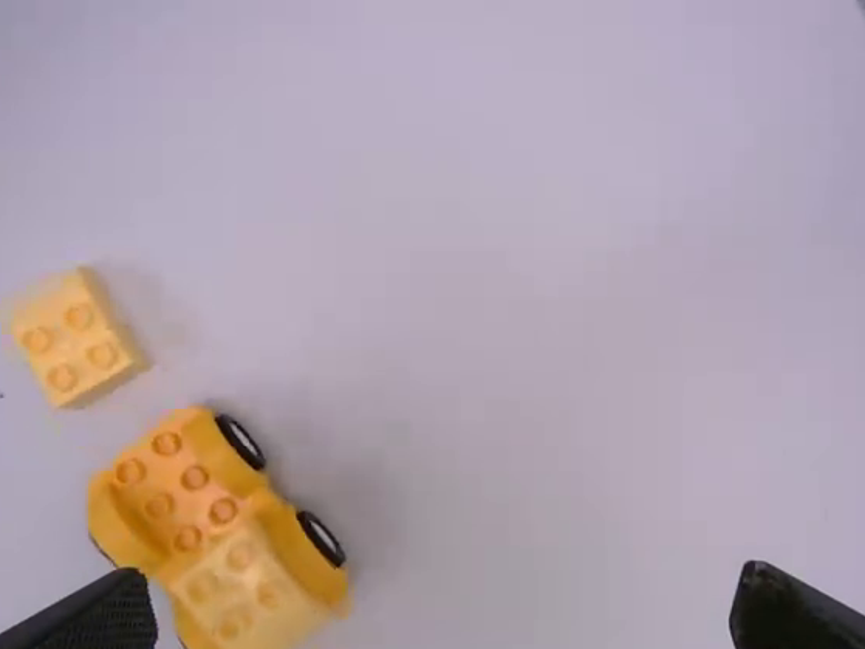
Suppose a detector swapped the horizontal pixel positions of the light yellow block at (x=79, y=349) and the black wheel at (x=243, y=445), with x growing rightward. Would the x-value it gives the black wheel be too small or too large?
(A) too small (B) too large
A
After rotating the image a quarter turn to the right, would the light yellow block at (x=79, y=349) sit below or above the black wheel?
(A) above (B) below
A
